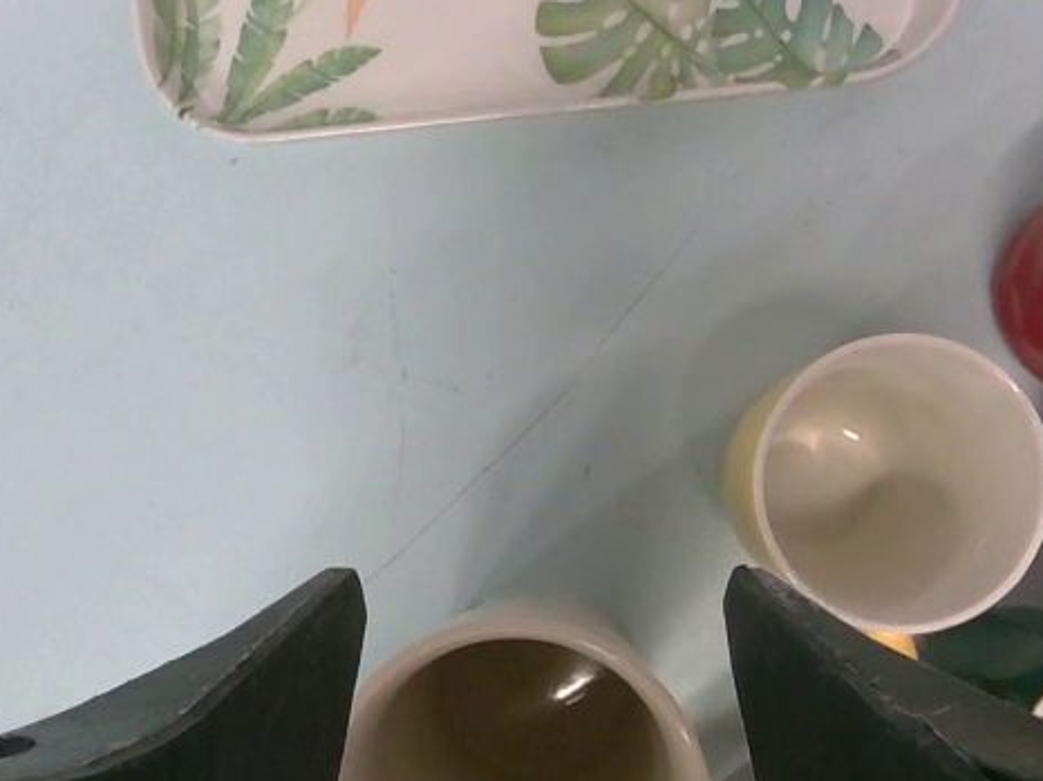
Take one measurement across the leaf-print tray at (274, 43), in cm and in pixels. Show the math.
True size ≈ 29.5 cm
Edge pixels: (142, 42), (929, 42)
Size in pixels = 929 − 142 = 787 px
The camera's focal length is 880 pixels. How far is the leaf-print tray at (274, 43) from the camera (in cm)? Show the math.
Depth = focal length × true size ÷ size in pixels = 880 × 29.5 ÷ 787 = 33.0 cm
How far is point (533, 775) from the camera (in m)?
0.326
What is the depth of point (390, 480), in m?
0.341
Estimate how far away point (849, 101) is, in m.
0.332
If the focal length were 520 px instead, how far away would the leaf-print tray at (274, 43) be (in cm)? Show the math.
Depth = focal length × true size ÷ size in pixels = 520 × 29.5 ÷ 787 = 19.5 cm
